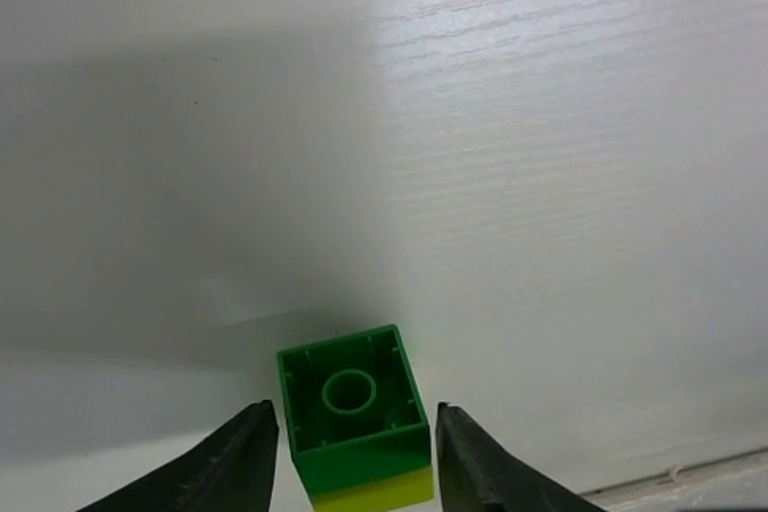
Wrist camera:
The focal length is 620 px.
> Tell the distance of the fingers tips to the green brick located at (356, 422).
0.6 centimetres.
